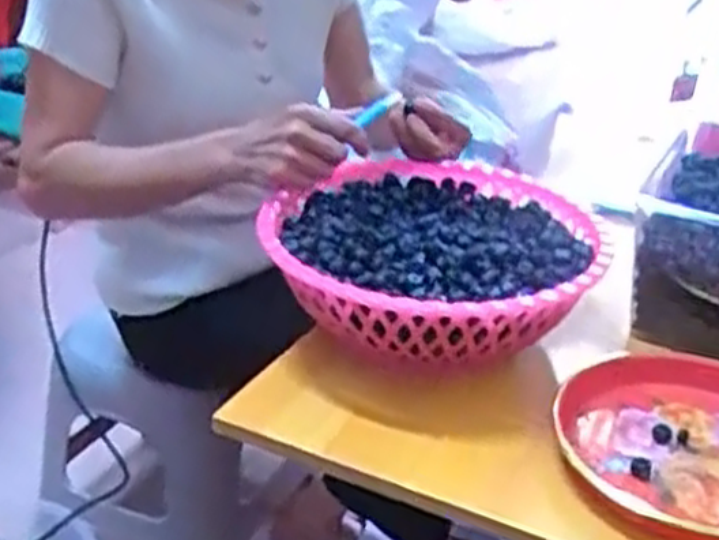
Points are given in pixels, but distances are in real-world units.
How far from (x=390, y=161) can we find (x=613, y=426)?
0.35 metres

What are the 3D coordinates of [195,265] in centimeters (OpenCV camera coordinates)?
(-17.7, -0.5, 107.7)

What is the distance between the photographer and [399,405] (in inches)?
31.21

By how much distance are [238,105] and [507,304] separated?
44.8 cm

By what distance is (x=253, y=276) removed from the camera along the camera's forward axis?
1.02 metres

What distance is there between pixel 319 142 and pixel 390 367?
0.680ft

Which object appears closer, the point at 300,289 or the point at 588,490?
the point at 588,490

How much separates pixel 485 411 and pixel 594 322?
24.0cm

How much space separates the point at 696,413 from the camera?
79.2 centimetres

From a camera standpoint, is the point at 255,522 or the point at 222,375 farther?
the point at 255,522

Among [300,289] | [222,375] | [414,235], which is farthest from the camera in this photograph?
[222,375]

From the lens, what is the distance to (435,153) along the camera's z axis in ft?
3.06

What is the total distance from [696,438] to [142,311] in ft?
1.97

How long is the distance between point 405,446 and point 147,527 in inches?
26.41

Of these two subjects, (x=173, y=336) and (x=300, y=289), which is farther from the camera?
(x=173, y=336)

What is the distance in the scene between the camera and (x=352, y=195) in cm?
96.8

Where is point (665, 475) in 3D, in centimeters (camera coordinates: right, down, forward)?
(22.9, 15.4, 72.2)

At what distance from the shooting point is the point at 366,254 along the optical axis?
824 millimetres

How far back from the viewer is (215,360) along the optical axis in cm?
105.7

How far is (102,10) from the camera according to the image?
3.078 feet

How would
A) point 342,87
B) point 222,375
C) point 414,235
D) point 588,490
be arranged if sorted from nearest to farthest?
1. point 588,490
2. point 414,235
3. point 222,375
4. point 342,87

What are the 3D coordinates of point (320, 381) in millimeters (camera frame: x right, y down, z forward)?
(-31, 91, 810)

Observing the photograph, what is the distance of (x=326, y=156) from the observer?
2.859 ft
